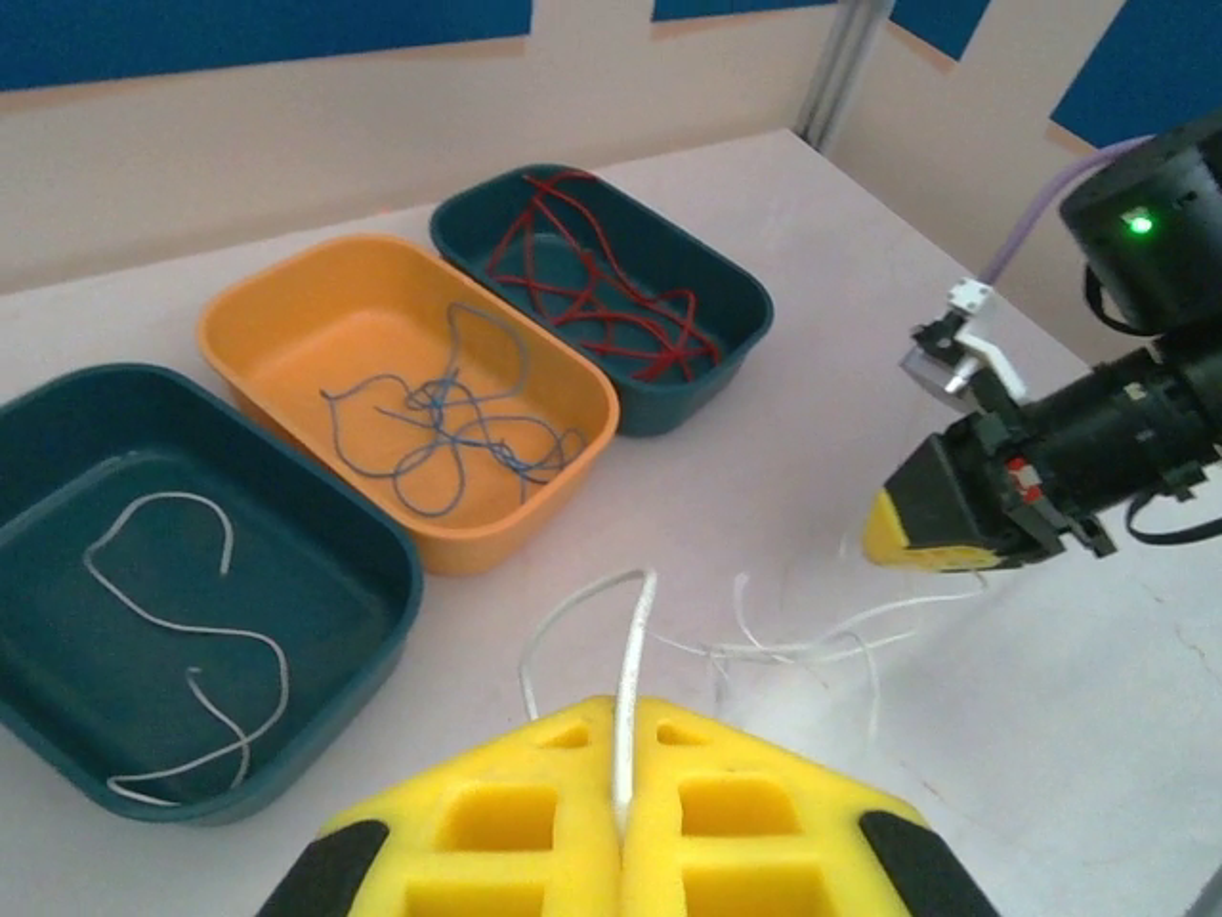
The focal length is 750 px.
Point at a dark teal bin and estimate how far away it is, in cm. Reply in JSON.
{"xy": [325, 574], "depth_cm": 42.1}
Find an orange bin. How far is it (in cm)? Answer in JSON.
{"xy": [354, 310], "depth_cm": 54.1}
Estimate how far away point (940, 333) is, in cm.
38.5
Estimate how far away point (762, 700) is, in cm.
42.4
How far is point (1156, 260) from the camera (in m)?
0.276
